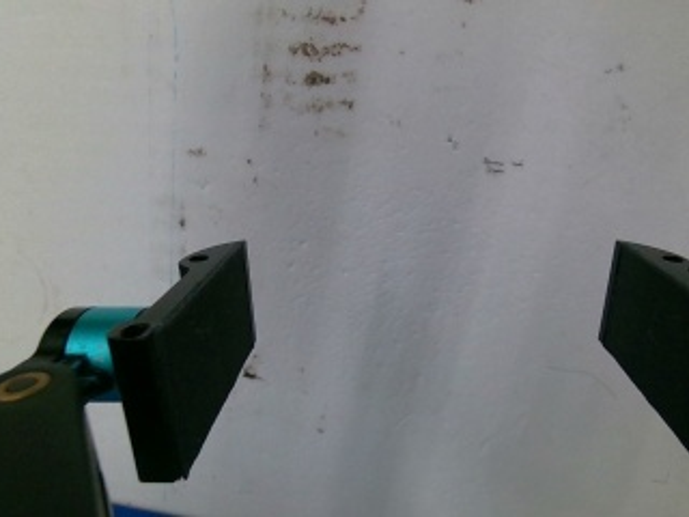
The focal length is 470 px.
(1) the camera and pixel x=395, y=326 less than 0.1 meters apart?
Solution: no
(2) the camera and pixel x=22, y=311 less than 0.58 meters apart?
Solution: yes
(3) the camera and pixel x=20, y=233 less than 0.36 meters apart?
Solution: yes
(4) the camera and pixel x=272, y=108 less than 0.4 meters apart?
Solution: yes
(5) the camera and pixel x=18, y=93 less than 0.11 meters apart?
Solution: no
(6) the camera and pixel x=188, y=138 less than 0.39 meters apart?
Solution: yes
